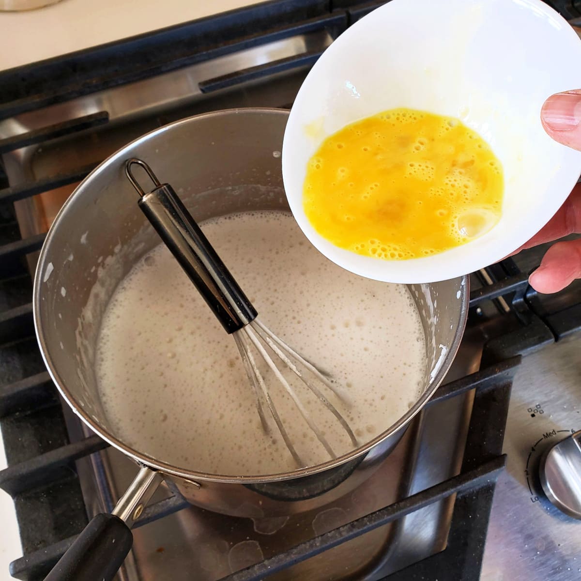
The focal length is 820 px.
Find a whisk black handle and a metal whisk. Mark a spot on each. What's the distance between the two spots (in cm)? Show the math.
Whisk black handle: at (193, 251), depth ≈ 37.1 cm
Metal whisk: at (236, 311), depth ≈ 37.2 cm
Difference in the image plane ≈ 3.3 cm
Depth difference = 37.2 - 37.1 = 0.1 cm
Total distance = sqrt(difference in the image plane^2 + depth difference^2) = sqrt(3.3^2 + 0.1^2) = 3.3 cm
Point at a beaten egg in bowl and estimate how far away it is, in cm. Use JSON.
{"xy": [404, 185], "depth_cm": 33.7}
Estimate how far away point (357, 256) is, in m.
0.325
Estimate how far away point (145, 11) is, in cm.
45.5
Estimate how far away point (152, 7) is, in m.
0.457
